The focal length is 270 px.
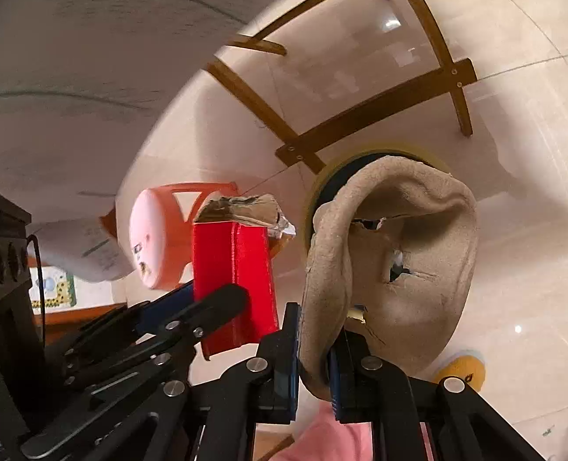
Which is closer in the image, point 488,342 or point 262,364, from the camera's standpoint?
point 262,364

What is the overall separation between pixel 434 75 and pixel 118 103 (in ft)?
1.498

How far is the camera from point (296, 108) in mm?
765

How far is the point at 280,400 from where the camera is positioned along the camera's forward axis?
0.065 m

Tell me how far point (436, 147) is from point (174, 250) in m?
0.640

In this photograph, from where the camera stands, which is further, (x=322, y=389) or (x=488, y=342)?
(x=488, y=342)

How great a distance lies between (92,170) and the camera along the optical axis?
0.200 m

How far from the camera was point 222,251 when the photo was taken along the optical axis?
0.521 ft

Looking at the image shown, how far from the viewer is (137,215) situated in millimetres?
701

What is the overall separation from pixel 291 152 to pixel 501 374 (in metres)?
0.680

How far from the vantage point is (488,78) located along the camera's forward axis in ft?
1.324

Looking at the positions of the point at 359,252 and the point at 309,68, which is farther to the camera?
the point at 309,68

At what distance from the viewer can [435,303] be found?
0.351 ft

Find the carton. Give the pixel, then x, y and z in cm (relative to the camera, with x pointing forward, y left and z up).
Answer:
(233, 279), at (15.9, 3.1, -2.9)

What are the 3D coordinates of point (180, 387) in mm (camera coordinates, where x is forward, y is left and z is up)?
(65, 31, -45)

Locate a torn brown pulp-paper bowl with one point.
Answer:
(412,262)

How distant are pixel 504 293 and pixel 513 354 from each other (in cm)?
14.5

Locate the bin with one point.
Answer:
[329,170]

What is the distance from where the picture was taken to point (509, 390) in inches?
14.04

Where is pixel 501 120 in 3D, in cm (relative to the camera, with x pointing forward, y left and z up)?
(40.0, -45.6, 24.7)
